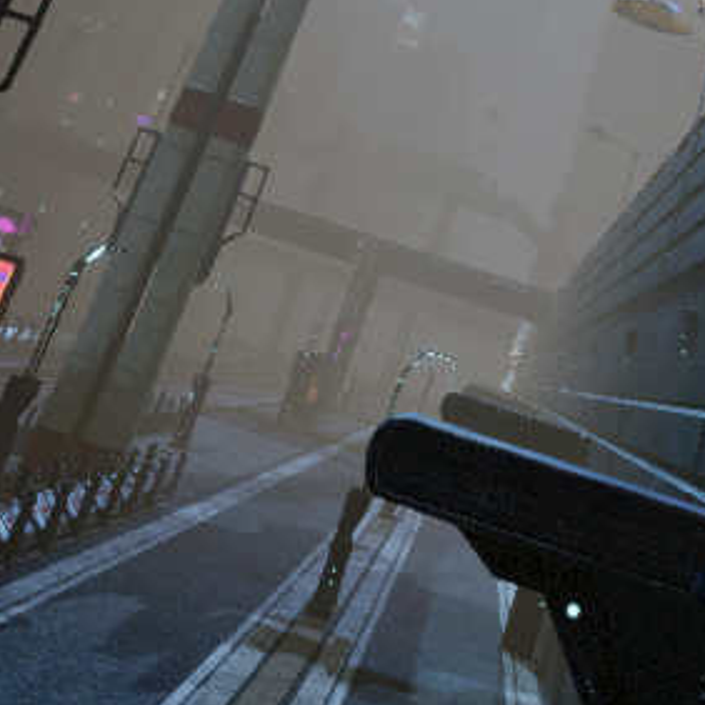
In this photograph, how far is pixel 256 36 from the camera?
2099 cm

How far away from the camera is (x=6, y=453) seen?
757 inches

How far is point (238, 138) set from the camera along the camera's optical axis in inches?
824

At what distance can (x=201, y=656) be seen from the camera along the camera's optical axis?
1456cm

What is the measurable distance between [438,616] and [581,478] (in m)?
14.0

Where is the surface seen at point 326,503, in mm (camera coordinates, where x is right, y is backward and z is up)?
(-597, -28674, -4708)

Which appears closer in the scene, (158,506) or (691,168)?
(691,168)

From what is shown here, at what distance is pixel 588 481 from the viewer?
6.99 metres

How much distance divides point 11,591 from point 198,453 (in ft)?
51.0

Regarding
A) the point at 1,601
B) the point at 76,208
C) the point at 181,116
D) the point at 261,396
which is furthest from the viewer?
the point at 76,208

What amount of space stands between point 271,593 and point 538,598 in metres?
5.78

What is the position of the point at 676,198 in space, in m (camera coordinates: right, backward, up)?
(7.07, -16.30, 3.32)

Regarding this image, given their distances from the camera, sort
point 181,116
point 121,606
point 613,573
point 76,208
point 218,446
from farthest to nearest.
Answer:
point 76,208, point 218,446, point 181,116, point 121,606, point 613,573

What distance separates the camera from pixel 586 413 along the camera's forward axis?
21087mm

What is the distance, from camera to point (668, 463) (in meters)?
11.4

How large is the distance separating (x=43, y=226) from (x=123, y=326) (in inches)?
2015

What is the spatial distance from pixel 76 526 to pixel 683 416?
490 inches

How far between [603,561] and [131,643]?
9405 mm

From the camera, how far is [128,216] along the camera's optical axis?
21.5 m

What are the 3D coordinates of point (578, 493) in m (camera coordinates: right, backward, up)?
(1.99, -7.04, -1.18)

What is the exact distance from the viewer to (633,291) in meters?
18.7

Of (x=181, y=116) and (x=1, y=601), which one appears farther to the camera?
(x=181, y=116)

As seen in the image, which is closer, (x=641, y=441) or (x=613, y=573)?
(x=613, y=573)
